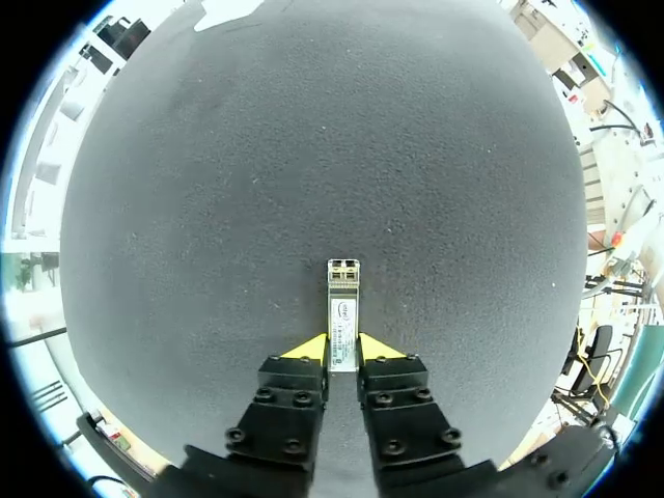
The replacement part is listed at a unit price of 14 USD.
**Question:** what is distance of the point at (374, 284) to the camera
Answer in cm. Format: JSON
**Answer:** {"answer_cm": 10.2}

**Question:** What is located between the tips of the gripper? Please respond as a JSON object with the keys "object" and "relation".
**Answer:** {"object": "slim silver metal module with a white label", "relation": "between the gripper tips"}

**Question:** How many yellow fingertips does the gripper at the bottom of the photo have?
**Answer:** The gripper has two yellow fingertips.

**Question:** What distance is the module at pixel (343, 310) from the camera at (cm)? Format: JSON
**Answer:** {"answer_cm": 10.1}

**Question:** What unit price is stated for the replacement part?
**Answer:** The stated unit price of the replacement part is 14 USD.

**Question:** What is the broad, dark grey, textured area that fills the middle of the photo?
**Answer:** A dark grey work surface

